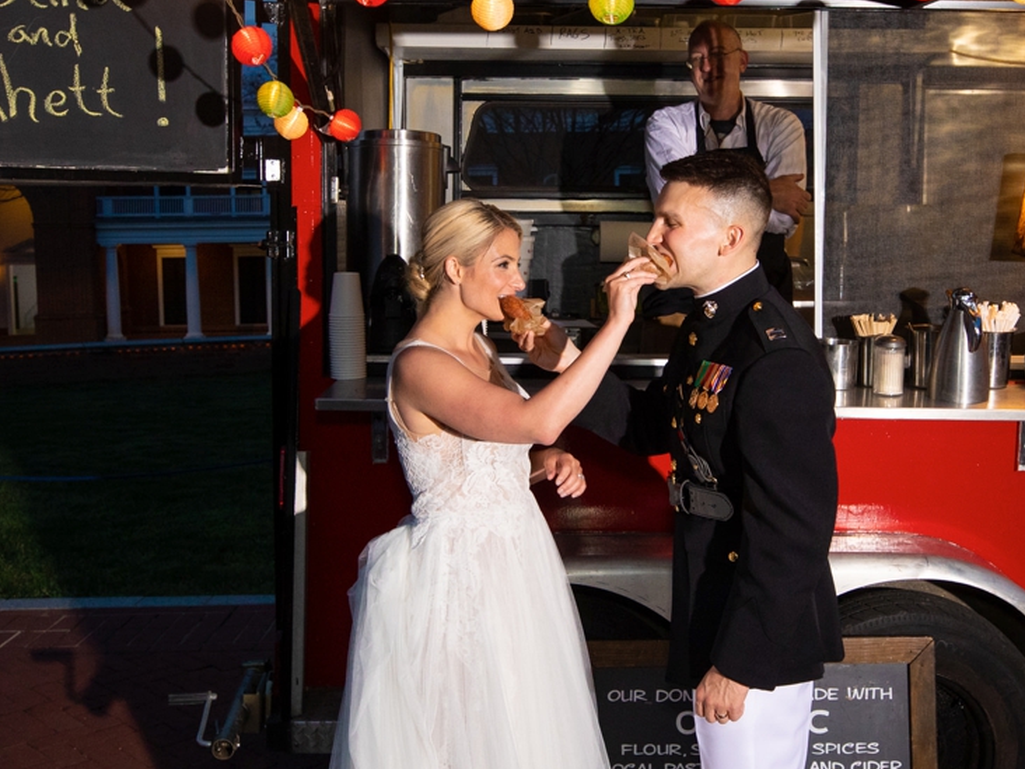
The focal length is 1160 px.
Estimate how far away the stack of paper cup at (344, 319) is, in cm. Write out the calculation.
Endpoints: (345, 270), (347, 380)
Physical span ≈ 37.4 cm
Apparent span = √((347 - 345)² + (380 - 270)²) = 110 px
Distance from the camera = focal length × physical span / apparent span = 1160 × 37.4 / 110 = 394.4 cm
